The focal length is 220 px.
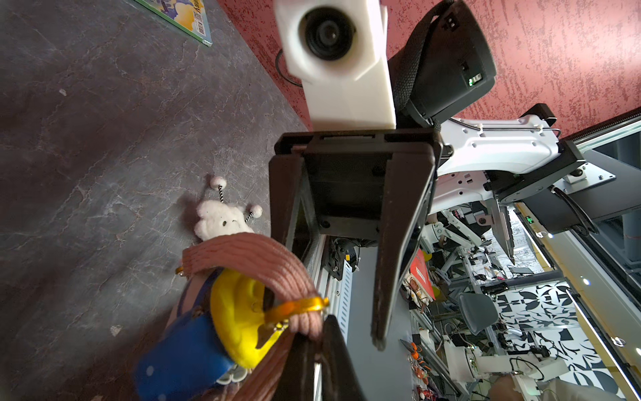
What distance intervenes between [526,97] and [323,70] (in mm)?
773

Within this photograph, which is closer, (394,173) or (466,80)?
(394,173)

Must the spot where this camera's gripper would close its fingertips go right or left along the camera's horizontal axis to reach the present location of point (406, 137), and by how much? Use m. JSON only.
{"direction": "right", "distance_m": 0.049}

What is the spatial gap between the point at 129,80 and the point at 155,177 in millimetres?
135

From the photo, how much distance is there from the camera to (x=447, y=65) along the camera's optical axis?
6.03 inches

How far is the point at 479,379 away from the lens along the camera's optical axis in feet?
2.758

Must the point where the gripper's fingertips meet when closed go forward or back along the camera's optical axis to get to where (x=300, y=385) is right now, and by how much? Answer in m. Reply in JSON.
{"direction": "back", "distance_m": 0.034}

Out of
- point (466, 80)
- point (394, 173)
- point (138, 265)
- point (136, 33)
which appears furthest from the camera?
point (136, 33)

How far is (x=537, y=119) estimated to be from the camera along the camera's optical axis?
0.313m

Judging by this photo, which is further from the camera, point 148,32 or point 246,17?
point 246,17

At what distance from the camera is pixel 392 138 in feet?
0.415

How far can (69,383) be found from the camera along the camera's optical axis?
17.9 centimetres

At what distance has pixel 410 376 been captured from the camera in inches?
25.20

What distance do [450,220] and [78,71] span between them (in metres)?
0.577

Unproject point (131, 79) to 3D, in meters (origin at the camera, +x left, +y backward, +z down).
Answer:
(0.255, -0.309, -0.154)

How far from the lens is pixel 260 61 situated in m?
0.670

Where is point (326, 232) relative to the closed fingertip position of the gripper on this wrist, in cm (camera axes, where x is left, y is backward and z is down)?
(-0.6, -7.1, -2.7)

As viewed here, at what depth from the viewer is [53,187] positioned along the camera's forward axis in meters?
0.211

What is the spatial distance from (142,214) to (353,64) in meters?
0.284

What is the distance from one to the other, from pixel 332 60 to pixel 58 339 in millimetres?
284

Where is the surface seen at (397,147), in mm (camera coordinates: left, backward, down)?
(-42, -118, -25)

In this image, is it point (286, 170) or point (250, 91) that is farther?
point (250, 91)

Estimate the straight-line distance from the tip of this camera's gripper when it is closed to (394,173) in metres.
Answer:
0.075

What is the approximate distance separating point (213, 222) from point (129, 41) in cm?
27.6

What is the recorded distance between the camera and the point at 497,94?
0.604m

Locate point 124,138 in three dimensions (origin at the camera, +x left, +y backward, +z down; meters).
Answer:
(0.237, -0.276, -0.069)

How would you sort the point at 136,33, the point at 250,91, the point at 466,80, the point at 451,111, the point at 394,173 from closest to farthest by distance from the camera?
the point at 394,173, the point at 466,80, the point at 451,111, the point at 136,33, the point at 250,91
